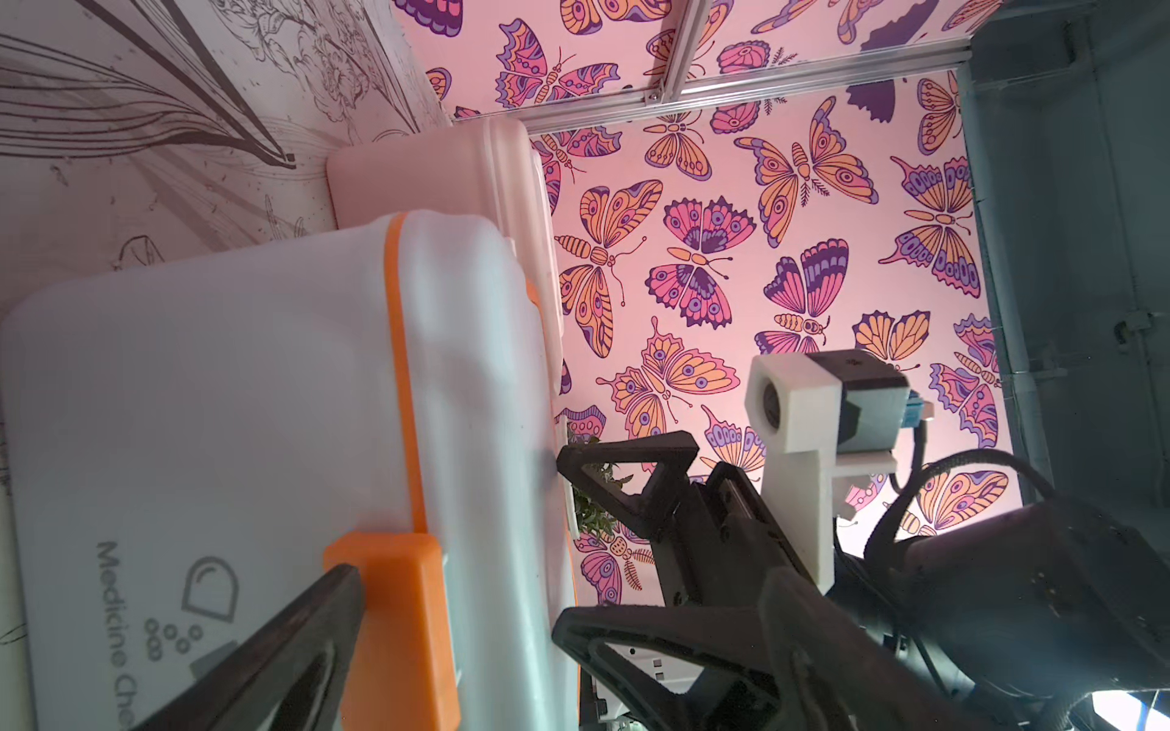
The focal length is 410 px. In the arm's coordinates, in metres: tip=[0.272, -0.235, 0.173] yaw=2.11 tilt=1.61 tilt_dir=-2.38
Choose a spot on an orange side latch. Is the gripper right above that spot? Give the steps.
Orange side latch: at (393, 626)
Spot straight below the gripper: (423, 611)
Offset right in the picture ≈ 0.002 m
Offset up in the picture ≈ -0.001 m
Picture right, in the arm's axes = (cos(yaw), sin(yaw)) = (cos(2.11), sin(2.11)) = (-0.513, 0.858)
Picture up, in the arm's axes = (-sin(yaw), cos(yaw)) = (-0.858, -0.513)
Move = offset right · picture right + offset up · picture up = 0.002 · (-0.513, 0.858) + (-0.001) · (-0.858, -0.513) = (0.000, 0.002) m
New position = tip + move = (0.272, -0.235) + (0.000, 0.002) = (0.272, -0.233) m
Distance to move = √(0.000² + 0.002²) = 0.002 m
Lined up (within 0.02 m)? 0.002 < 0.02, so yes
